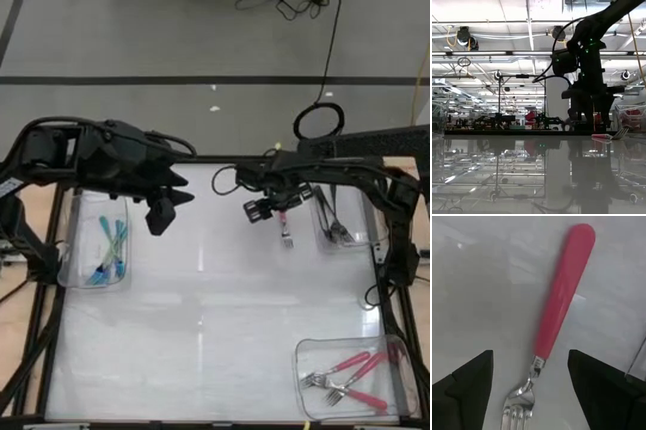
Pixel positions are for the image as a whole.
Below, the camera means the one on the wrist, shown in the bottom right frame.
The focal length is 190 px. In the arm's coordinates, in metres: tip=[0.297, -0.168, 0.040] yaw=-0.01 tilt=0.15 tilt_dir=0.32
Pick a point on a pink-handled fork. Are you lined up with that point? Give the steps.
Pink-handled fork: at (561, 300)
Spot straight below the gripper: (518, 332)
Error right in the picture ≈ 0.029 m
Error up in the picture ≈ 0.026 m
Picture right, in the arm's axes = (cos(yaw), sin(yaw)) = (cos(-0.01), sin(-0.01)) = (1.000, -0.010)
Picture up, in the arm's axes = (-sin(yaw), cos(yaw)) = (0.010, 1.000)
Move = error right × picture right + error up × picture up = 0.029 × (1.000, -0.010) + 0.026 × (0.010, 1.000) = (0.029, 0.026) m
Goal = tip + move = (0.297, -0.168) + (0.029, 0.026) = (0.326, -0.142) m
Distance to move = √(0.029² + 0.026²) = 0.039 m
Lined up (within 0.02 m)? 0.039 ≥ 0.02, so no
